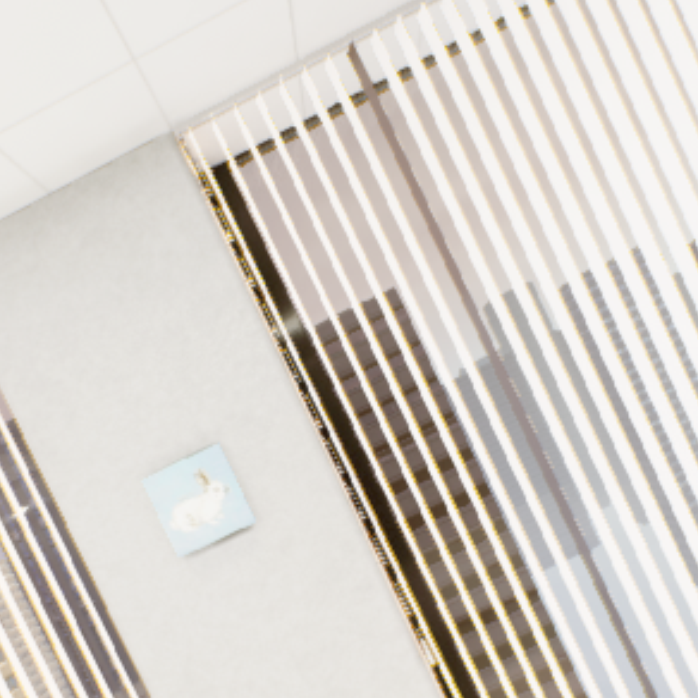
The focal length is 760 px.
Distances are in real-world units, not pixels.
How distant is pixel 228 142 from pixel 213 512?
1.49 meters

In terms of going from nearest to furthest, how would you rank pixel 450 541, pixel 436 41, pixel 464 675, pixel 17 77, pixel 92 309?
pixel 17 77
pixel 92 309
pixel 464 675
pixel 436 41
pixel 450 541

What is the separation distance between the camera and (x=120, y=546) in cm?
272

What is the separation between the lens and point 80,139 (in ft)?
8.77

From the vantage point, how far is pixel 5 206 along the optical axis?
9.22 ft

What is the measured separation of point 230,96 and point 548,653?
201 feet

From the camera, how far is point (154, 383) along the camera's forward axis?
281cm

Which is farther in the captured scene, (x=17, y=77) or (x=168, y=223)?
(x=168, y=223)

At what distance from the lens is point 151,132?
2.87m

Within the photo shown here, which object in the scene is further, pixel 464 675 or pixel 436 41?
pixel 436 41

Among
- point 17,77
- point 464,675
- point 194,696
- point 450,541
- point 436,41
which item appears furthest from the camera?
point 450,541

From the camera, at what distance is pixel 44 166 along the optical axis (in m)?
2.70

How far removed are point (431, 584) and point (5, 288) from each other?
191ft

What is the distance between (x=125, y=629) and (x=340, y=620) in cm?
81

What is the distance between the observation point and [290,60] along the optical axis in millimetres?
2916

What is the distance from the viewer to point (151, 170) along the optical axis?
9.56 feet

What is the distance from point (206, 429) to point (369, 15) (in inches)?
60.0

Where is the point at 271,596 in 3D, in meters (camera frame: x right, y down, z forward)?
(-0.29, 0.92, 2.69)

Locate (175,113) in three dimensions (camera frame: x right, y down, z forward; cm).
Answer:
(-61, -78, 284)

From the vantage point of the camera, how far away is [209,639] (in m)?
2.67

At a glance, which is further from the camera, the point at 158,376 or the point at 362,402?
the point at 362,402

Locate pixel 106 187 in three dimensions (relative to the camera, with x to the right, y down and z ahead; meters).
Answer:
(-0.90, -0.56, 2.91)

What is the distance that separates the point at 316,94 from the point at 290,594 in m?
1.94
